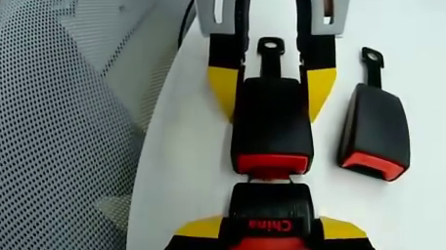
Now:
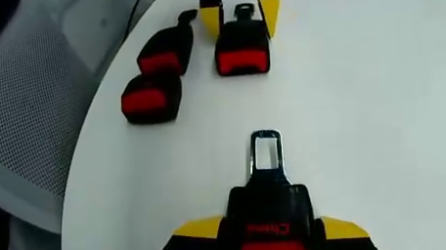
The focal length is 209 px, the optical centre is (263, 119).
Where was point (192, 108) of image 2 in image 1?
hidden
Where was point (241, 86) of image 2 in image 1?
[374, 196]
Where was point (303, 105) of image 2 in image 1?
[426, 218]
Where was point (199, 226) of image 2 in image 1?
on the gripper
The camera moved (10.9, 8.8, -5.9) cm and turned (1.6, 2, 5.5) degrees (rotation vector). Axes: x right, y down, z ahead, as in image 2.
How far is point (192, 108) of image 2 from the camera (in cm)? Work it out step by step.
In image 1: hidden, so can't triangulate
Depth ≈ 18.5 cm
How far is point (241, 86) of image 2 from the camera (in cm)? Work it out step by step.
In image 1: (374, 196)
Lens distortion: too large to triangulate
Depth ≈ 19.9 cm
